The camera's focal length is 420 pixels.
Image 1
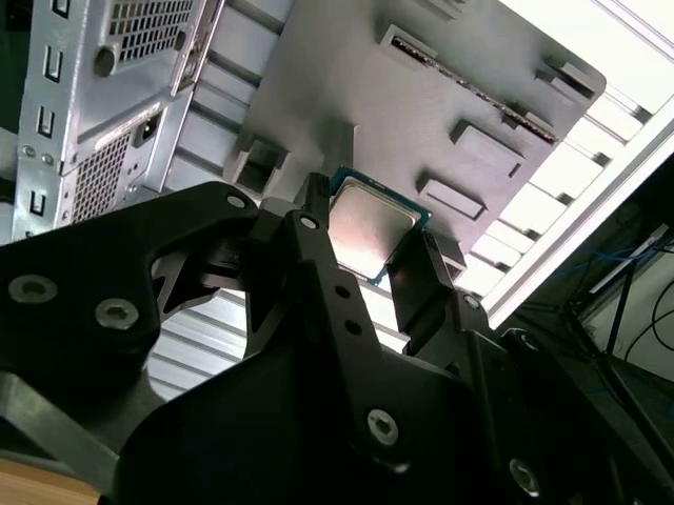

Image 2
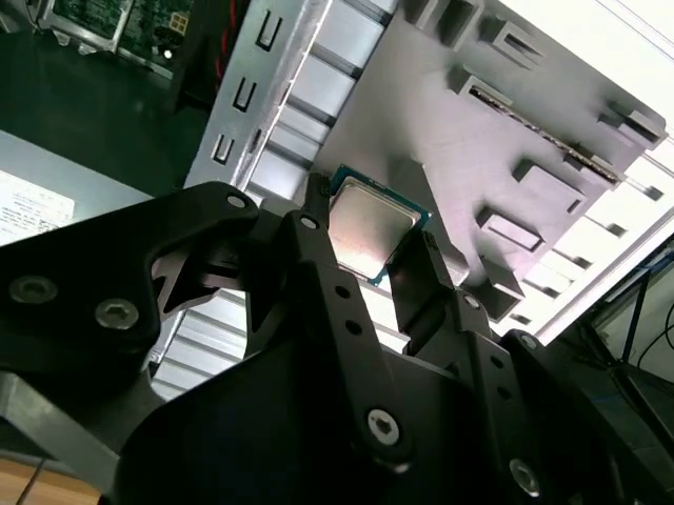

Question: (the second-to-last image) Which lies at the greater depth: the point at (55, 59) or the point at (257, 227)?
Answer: point at (55, 59)

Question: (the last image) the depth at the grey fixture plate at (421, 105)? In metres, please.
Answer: 0.304

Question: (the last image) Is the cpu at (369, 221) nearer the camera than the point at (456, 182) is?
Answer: yes

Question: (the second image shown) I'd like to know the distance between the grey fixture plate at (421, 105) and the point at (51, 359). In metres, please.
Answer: 0.293

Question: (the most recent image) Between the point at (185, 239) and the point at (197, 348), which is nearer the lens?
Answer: point at (185, 239)

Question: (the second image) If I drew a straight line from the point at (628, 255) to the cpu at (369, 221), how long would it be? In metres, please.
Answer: 0.341

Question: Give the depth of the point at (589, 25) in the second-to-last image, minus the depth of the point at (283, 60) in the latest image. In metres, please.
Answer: 0.138

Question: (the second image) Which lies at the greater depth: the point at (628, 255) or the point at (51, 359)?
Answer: point at (628, 255)

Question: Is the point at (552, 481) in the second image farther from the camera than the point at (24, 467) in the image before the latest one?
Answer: no

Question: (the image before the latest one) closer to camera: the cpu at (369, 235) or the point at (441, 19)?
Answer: cpu at (369, 235)

